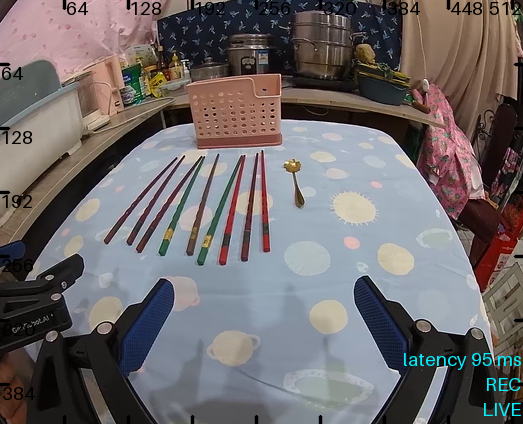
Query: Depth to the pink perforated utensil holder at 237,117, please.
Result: 16.2 inches
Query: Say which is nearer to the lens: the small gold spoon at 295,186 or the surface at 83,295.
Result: the surface at 83,295
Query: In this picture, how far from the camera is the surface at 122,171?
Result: 16.6 inches
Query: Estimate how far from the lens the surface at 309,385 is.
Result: 5.2 inches
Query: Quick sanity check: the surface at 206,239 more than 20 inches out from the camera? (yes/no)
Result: no
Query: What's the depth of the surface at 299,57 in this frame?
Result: 30.7 inches
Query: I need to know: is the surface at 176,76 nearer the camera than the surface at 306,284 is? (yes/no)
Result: no
